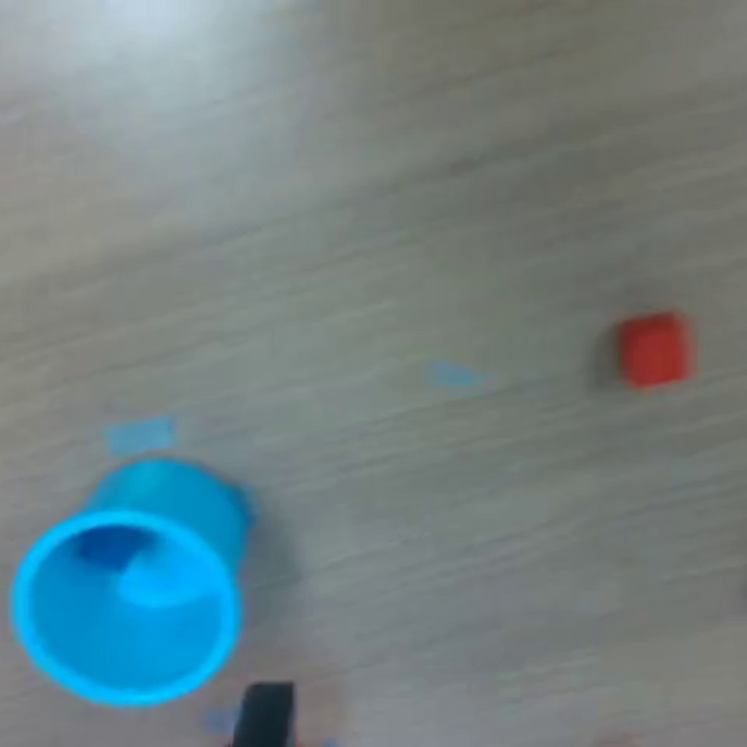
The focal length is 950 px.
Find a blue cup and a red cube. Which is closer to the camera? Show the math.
Blue cup: at (126, 603), depth: about 49.8 cm
Red cube: at (655, 343), depth: about 43.0 cm
Compare the depths: 43.0 < 49.8
Answer: red cube
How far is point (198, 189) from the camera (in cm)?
43.1
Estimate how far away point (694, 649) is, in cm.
51.7
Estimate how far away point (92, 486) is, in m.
0.486
